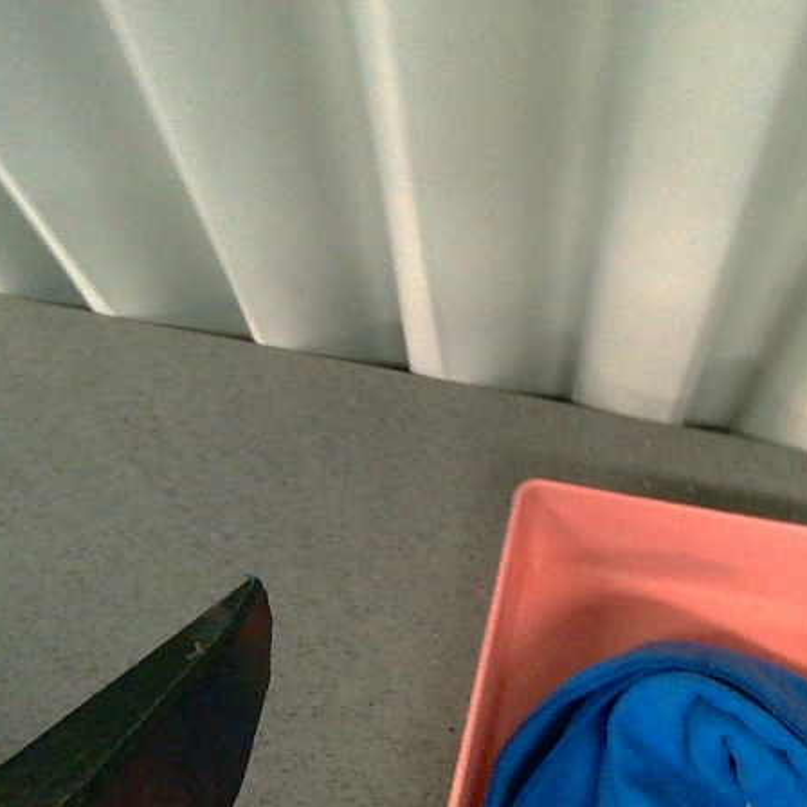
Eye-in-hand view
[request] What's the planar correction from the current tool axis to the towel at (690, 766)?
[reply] Right: 9.6 cm and down: 27.9 cm.
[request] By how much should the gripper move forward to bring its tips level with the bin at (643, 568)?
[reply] About 31.2 cm.
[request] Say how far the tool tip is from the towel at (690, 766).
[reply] About 34.1 cm.
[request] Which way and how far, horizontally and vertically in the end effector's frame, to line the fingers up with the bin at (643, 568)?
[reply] Right: 9.2 cm and down: 25.7 cm.
